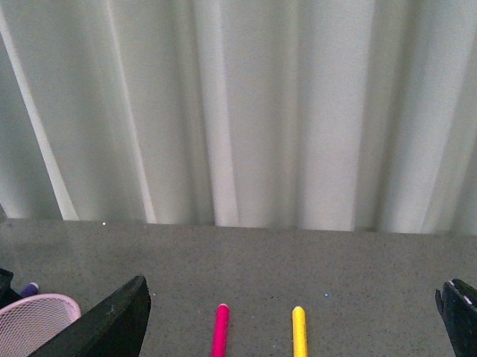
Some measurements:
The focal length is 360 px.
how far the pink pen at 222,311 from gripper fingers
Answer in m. About 0.381m.
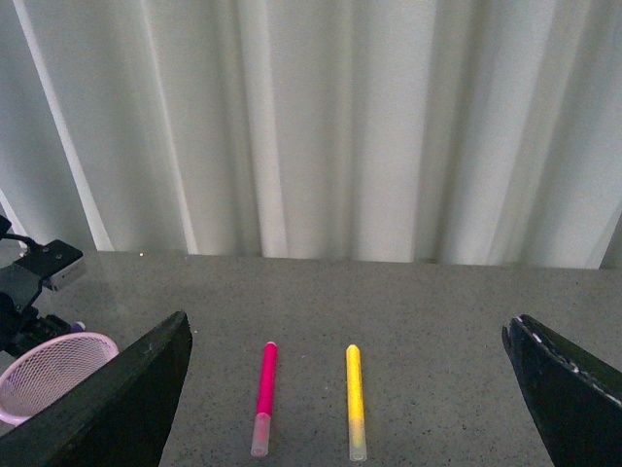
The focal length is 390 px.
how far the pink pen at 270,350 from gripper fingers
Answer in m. About 0.382m.
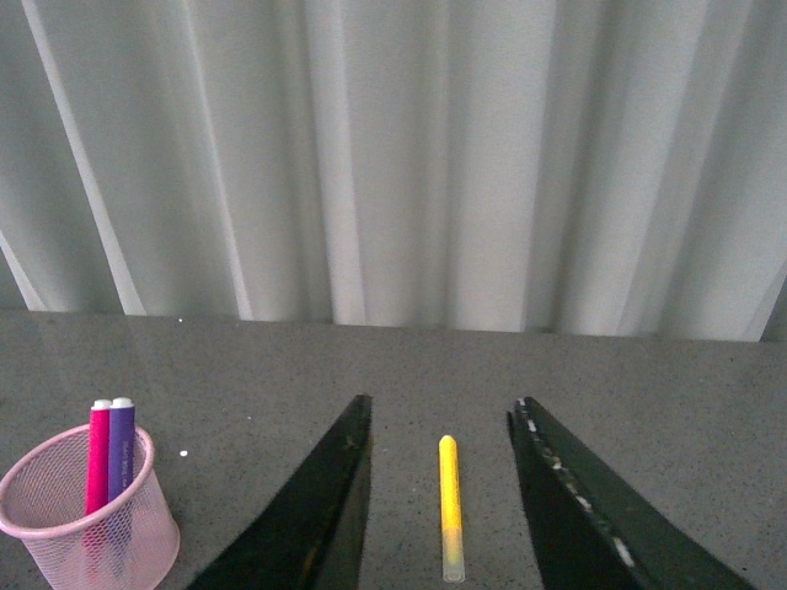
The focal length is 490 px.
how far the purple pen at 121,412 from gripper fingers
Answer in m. About 0.306m.
